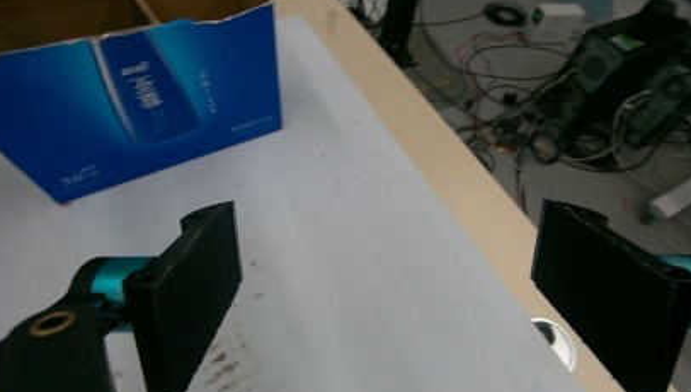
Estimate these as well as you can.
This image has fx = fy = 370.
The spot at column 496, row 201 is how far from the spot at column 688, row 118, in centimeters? Estimated: 174.0 cm.
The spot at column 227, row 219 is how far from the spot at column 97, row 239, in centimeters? Estimated: 34.1 cm.
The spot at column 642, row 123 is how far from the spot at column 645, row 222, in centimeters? Estimated: 39.0 cm.
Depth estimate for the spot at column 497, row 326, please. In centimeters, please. Roughly 34.0 cm.
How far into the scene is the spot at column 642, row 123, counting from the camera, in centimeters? Looks like 140.4 cm.
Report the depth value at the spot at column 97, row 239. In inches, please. It's about 14.2 in away.
